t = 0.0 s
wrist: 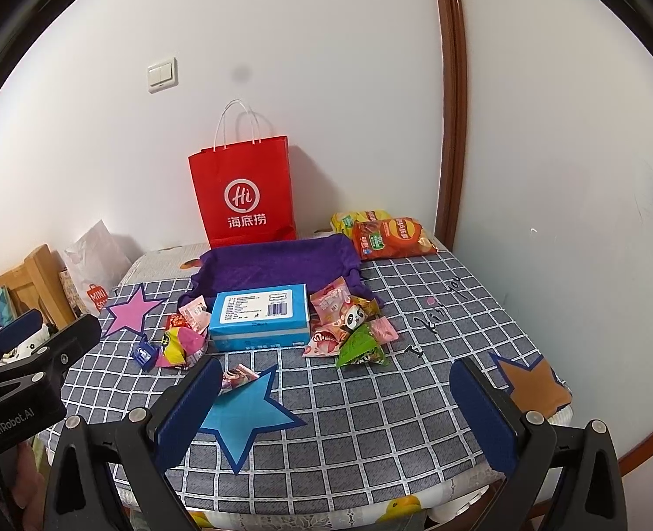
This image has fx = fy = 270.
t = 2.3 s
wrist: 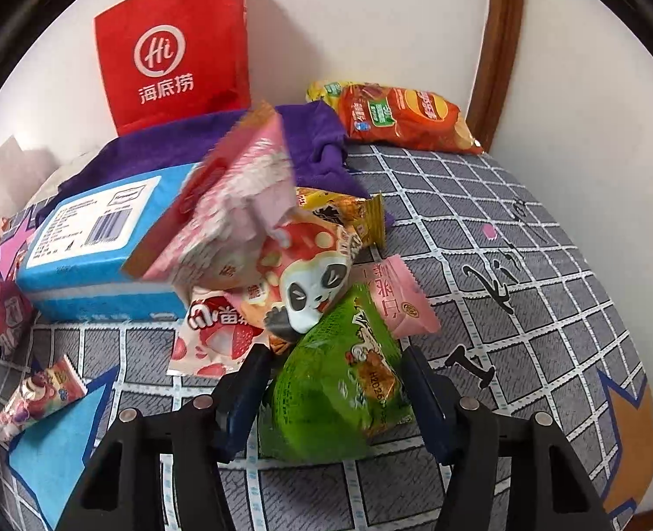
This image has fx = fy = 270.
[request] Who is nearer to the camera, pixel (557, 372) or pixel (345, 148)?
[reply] Pixel (557, 372)
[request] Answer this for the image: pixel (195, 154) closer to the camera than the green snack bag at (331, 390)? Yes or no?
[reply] No
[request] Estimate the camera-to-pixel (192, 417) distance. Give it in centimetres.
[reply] 6.3 centimeters
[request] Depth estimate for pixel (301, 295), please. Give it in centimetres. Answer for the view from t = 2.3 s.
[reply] 10.2 centimeters
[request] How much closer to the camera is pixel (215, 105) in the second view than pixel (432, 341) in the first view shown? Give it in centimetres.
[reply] 7.5 centimeters
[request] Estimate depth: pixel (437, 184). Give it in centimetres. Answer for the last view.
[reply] 25.2 centimeters
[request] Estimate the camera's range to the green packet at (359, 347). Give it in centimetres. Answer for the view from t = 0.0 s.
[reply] 33.3 centimeters
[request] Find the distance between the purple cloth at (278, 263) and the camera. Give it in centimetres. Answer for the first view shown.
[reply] 60.9 centimeters
